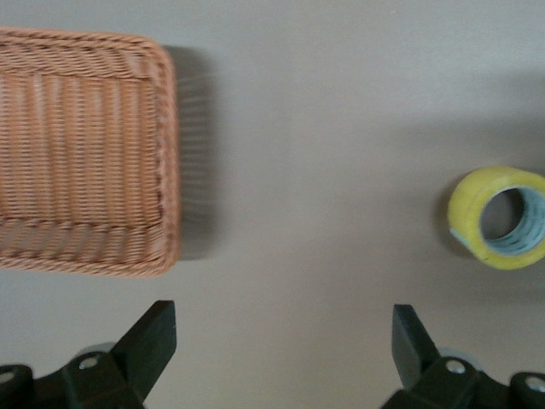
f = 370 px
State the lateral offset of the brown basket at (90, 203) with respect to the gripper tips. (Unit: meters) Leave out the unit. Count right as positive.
-0.25

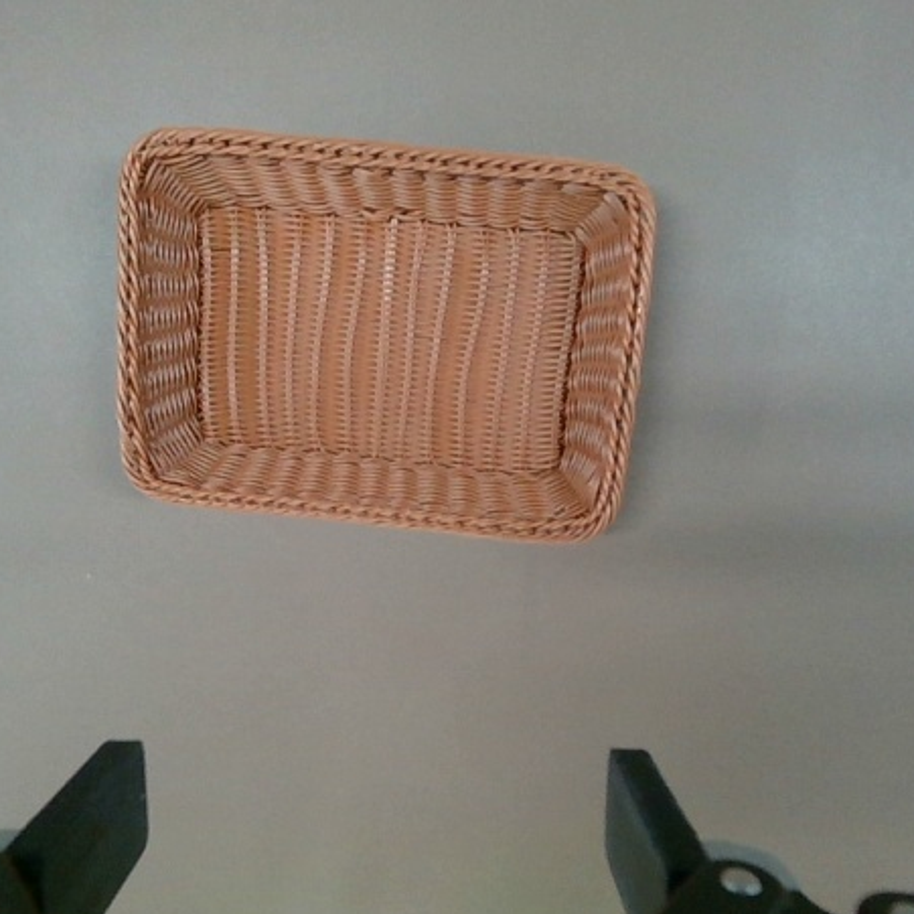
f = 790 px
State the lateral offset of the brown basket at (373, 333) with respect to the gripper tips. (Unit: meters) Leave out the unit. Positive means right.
-0.03

